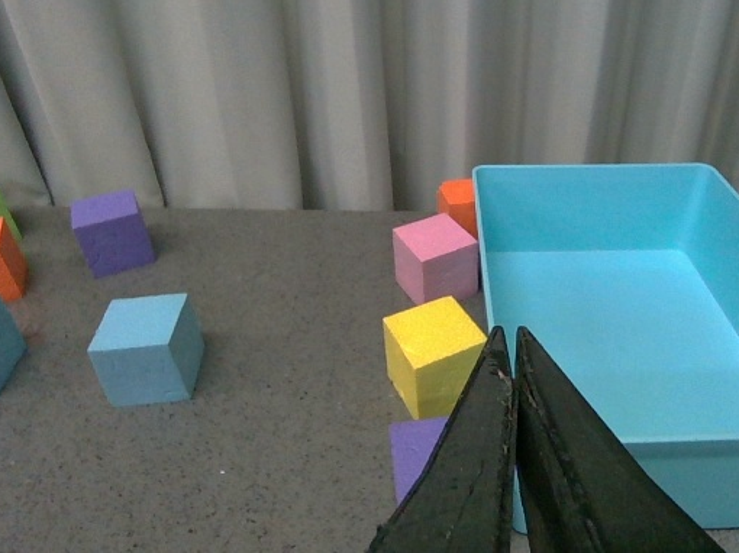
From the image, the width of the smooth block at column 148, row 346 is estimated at eight centimetres.
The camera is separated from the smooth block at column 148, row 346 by forty-one centimetres.
